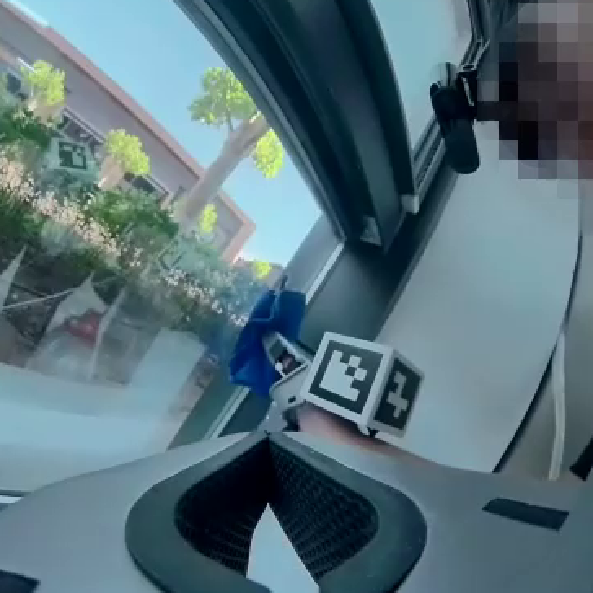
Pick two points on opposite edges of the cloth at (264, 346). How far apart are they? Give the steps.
Physical size ≈ 14.5 cm
Edge pixels: (244, 387), (292, 291)
Size in the image = √((292 - 244)² + (387 - 291)²) = 107 px
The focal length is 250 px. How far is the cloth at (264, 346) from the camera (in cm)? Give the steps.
Depth = focal length · physical size / size in the image = 250 · 14.5 / 107 = 33.9 cm
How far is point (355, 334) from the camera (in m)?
0.353
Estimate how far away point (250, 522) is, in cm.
8.6
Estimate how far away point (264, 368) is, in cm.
31.6
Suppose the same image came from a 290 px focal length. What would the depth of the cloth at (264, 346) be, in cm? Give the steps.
Depth = focal length · physical size / size in the image = 290 · 14.5 / 107 = 39.3 cm
